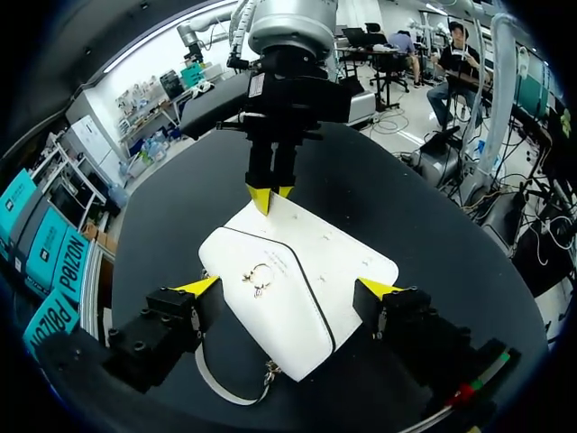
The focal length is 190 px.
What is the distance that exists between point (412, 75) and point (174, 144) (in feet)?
16.709

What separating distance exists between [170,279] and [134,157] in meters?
4.142

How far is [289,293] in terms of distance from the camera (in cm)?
15.9

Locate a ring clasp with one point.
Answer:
[272,368]

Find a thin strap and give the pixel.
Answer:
[226,392]

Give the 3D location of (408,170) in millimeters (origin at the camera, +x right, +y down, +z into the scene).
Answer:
(202, -75, 268)

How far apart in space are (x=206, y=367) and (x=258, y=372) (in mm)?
73

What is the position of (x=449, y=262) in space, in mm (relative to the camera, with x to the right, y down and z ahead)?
(199, 59, 167)

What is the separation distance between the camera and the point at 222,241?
0.221 metres

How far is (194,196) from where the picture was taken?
38.9 cm

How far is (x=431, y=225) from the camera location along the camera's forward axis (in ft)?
0.668

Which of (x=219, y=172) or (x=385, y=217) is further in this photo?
(x=219, y=172)

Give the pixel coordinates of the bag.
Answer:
(306,299)

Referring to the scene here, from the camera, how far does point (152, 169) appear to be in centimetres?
278.7

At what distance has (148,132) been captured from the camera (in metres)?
3.125

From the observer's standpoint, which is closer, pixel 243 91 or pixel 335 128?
pixel 335 128

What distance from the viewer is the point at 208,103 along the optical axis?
100.0 cm

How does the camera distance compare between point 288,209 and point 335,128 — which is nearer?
point 288,209

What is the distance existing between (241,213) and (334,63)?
1.930 metres

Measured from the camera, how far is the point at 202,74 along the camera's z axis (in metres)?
2.933
